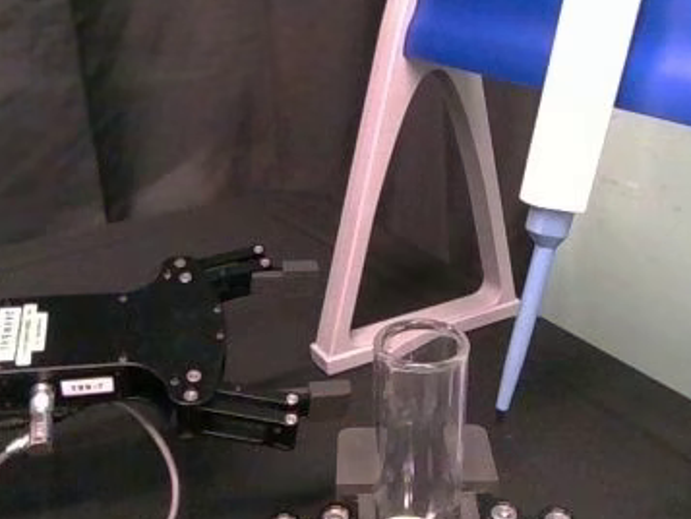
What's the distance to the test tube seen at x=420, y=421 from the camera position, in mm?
Maybe 141 mm.
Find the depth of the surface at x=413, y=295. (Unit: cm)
61.2 cm.
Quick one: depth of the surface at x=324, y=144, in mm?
831 mm from the camera.
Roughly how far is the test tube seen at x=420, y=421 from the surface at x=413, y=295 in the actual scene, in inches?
Around 18.6 in, point to point.
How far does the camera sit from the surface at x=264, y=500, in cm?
About 40.8 cm.
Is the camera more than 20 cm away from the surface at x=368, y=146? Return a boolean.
True
